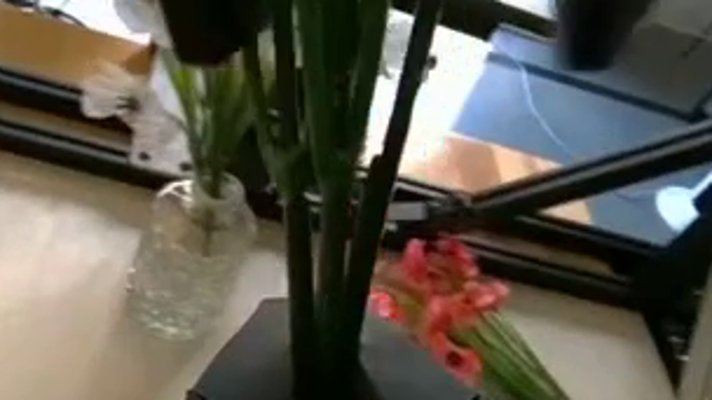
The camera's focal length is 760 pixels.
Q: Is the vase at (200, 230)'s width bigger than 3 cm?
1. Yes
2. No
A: 1. Yes
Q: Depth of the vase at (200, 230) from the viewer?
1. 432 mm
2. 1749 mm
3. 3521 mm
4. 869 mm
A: 1. 432 mm
